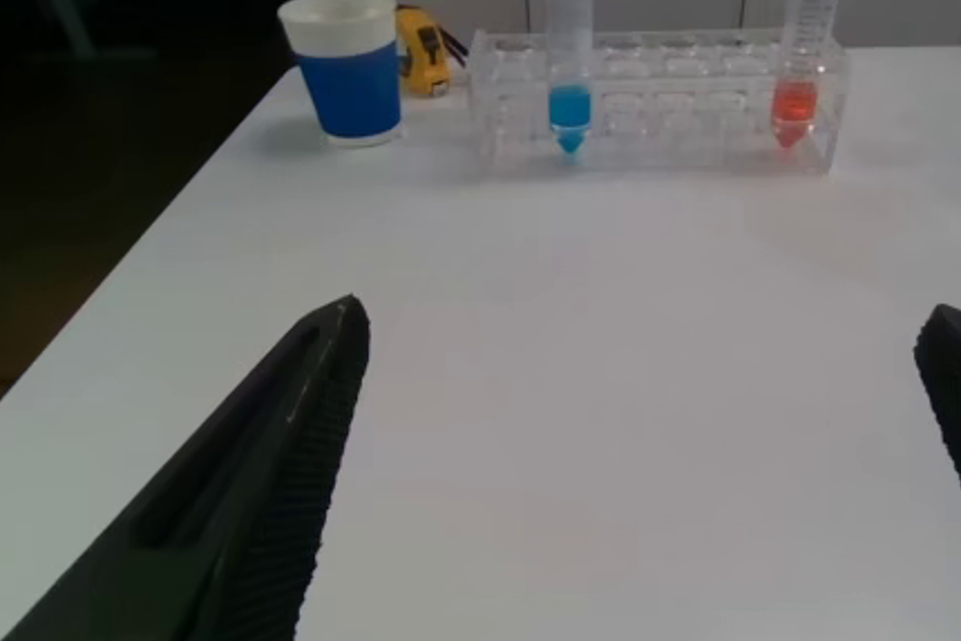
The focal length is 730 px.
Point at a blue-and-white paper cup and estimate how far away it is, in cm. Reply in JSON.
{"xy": [336, 21], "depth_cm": 45.9}
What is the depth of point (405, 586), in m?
0.25
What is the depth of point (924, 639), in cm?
23.3
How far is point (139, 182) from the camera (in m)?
2.13
